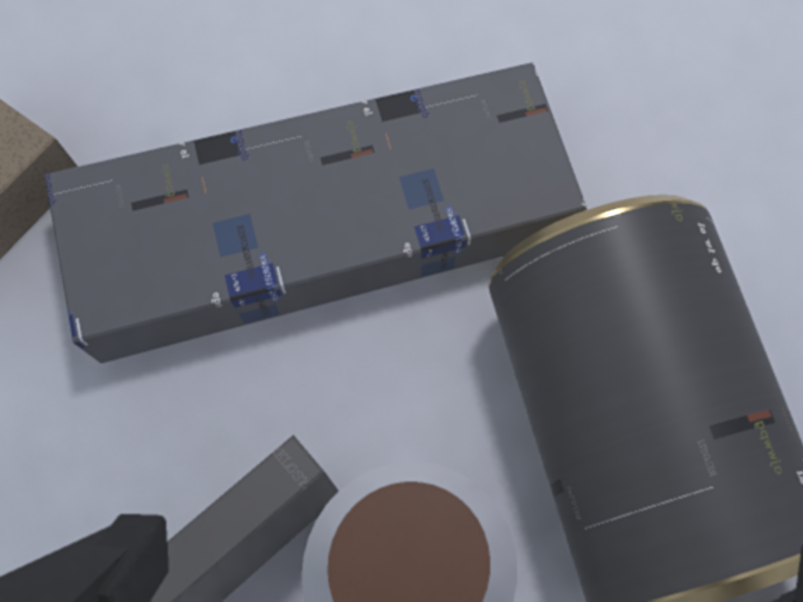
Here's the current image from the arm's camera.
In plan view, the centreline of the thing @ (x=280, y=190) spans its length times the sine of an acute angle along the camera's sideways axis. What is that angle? about 77 deg
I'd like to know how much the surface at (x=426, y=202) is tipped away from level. about 0 deg
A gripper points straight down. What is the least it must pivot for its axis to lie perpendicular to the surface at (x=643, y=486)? about 31 deg
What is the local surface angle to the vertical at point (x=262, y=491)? about 90 deg
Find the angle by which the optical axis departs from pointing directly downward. about 18 deg
